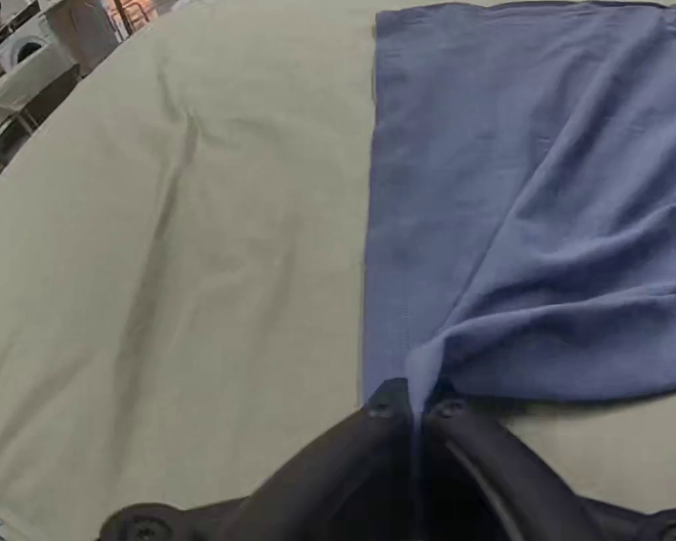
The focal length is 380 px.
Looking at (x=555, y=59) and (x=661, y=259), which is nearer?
(x=661, y=259)

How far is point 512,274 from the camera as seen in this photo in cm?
14.6

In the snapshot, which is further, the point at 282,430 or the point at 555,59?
the point at 555,59

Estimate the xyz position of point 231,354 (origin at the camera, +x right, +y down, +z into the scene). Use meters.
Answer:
(-0.053, 0.041, 0.183)

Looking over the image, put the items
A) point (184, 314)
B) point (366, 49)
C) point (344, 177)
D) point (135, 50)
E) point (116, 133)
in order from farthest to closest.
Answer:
1. point (135, 50)
2. point (116, 133)
3. point (366, 49)
4. point (344, 177)
5. point (184, 314)

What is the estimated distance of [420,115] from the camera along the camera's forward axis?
25.0cm

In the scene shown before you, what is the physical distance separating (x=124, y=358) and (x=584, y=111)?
12.61 inches

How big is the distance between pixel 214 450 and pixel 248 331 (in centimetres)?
6.0

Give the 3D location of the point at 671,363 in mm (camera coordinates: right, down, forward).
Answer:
(127, 42, 107)

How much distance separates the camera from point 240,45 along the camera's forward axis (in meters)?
0.465

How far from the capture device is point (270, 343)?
180 mm

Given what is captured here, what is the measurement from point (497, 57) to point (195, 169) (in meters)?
0.272

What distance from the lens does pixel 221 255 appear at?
0.733 feet

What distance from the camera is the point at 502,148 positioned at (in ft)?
0.668

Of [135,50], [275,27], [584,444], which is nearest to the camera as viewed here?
[584,444]

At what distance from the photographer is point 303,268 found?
0.658 feet

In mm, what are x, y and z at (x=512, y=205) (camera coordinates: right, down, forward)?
(88, -32, 176)

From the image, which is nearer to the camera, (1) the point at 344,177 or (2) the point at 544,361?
(2) the point at 544,361

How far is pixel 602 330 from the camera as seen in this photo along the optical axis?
11.9 cm

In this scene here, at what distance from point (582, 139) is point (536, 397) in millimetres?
158

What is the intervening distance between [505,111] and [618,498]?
234mm

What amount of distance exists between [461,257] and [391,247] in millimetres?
36

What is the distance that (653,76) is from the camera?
0.205 meters
